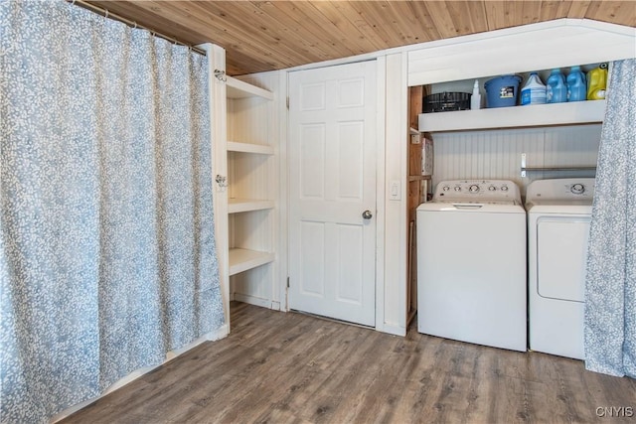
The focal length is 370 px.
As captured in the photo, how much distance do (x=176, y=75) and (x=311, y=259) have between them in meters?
1.78

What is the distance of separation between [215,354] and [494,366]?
6.05 ft

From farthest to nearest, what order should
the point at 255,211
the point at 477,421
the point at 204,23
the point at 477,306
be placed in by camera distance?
the point at 255,211, the point at 477,306, the point at 204,23, the point at 477,421

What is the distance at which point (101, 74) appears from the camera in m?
1.94

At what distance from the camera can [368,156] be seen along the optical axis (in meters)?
2.95

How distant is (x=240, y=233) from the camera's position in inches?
145

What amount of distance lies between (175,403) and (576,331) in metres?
2.49

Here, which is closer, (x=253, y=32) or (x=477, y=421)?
(x=477, y=421)

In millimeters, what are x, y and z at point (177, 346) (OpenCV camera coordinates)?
(-919, 876, 2447)

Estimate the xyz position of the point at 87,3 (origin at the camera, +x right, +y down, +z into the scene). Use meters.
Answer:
(-1.20, -1.09, 1.96)

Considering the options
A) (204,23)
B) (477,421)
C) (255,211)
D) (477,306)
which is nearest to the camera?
(477,421)

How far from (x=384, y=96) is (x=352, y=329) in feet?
6.06

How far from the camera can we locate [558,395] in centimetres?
207

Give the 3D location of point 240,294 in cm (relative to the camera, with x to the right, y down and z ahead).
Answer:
(-76, 82, 372)

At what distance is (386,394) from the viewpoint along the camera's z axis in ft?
6.91

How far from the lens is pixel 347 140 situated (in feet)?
9.93

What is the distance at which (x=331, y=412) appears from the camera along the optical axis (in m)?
1.94

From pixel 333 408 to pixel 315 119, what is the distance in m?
2.16

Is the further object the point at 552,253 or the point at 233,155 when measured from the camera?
the point at 233,155

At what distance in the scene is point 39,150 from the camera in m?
1.67

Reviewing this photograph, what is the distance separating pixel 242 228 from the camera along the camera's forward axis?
3.66m

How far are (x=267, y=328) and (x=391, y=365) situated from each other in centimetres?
107

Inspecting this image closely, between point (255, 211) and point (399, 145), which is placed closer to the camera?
point (399, 145)
